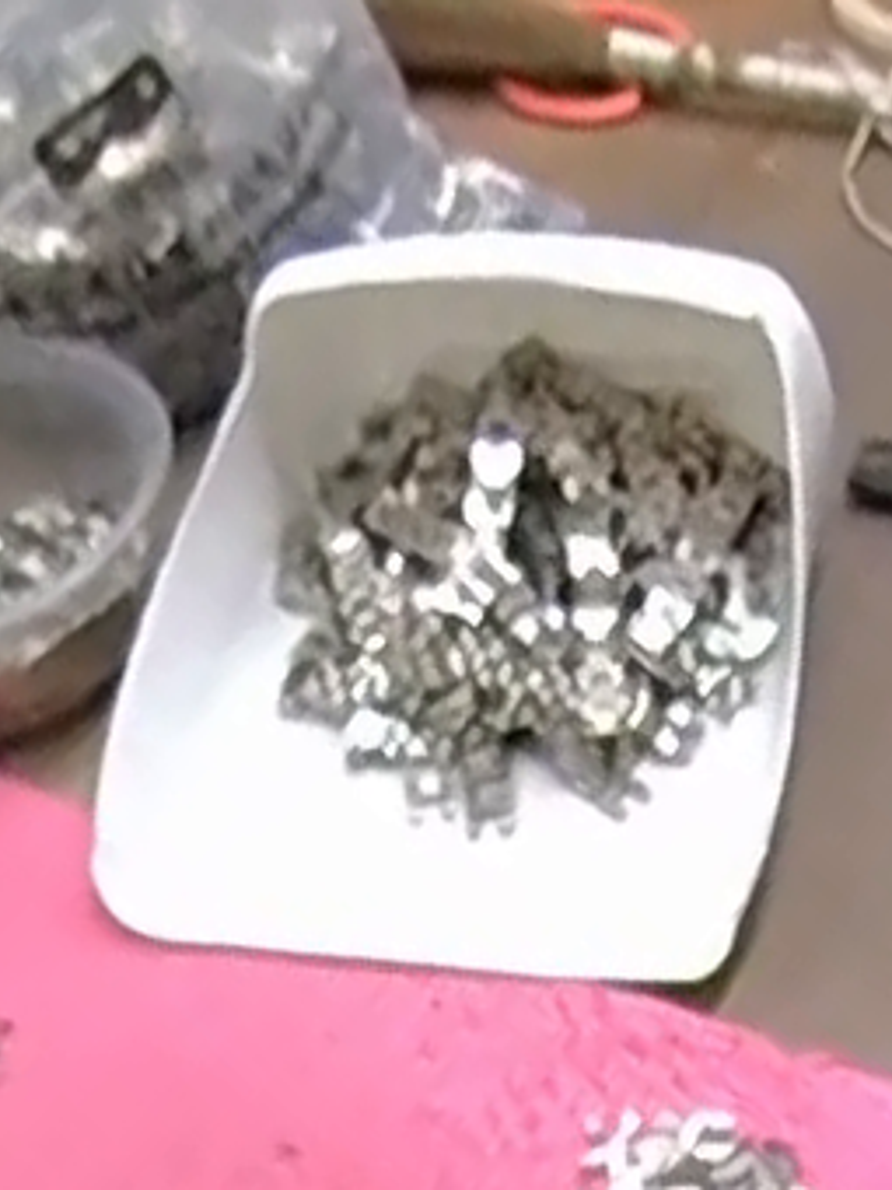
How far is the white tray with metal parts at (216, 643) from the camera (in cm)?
52.3
